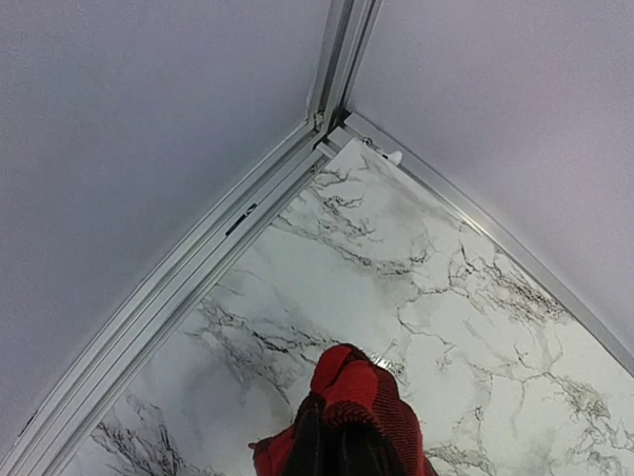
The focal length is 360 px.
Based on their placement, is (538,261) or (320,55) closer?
(320,55)

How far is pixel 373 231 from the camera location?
1.034ft

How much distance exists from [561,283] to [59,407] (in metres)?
0.505

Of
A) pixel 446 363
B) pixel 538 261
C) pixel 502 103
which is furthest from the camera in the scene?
pixel 538 261

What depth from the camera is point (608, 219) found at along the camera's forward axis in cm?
24.3

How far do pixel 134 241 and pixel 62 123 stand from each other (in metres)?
0.130

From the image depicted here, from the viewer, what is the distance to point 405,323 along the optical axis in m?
0.289

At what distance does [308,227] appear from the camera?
1.009 ft

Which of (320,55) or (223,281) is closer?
(223,281)

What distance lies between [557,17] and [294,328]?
0.989 ft

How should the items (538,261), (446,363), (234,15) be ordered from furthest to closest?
(538,261) → (446,363) → (234,15)

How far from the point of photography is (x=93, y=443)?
216mm

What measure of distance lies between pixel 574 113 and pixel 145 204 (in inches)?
12.74

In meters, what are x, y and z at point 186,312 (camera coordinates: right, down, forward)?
(-0.105, 0.059, 0.268)

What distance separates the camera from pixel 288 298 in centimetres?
28.3

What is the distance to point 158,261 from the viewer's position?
28.2 centimetres

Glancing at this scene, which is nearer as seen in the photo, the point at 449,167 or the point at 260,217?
the point at 260,217

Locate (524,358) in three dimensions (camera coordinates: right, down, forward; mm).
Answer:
(202, 117, 291)

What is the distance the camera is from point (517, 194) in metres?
0.305

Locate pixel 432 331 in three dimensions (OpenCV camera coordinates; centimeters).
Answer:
(10.0, 8.1, 29.0)

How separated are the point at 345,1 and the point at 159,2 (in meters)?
0.178

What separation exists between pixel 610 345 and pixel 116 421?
1.699ft

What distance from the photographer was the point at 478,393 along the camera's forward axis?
0.274 m
